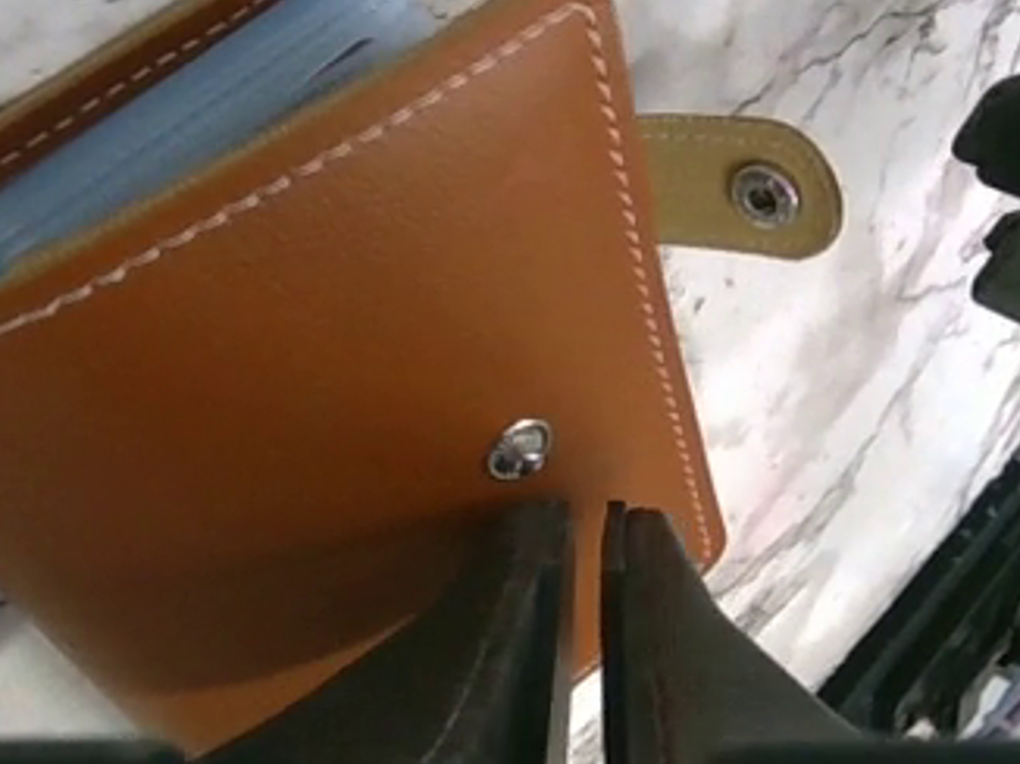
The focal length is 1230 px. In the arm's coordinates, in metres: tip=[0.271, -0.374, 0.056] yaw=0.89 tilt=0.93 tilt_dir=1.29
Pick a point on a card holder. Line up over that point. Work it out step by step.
Card holder: pixel (220, 418)
Going straight down, the gripper lands at: (563, 520)
Error right in the image ≈ -0.037 m
Error up in the image ≈ 0.032 m
Image right, in the arm's axes = (cos(yaw), sin(yaw)) = (cos(0.89), sin(0.89)) = (0.629, 0.777)
Image up, in the arm's axes = (-sin(yaw), cos(yaw)) = (-0.777, 0.629)
Move = error right × image right + error up × image up = -0.037 × (0.629, 0.777) + 0.032 × (-0.777, 0.629) = (-0.048, -0.009) m
New position = tip + move = (0.271, -0.374) + (-0.048, -0.009) = (0.223, -0.383) m
Length of the move = √((-0.048)² + (-0.009)²) = 0.049 m
Lined up already (within 0.02 m)? 0.049 ≥ 0.02, so no
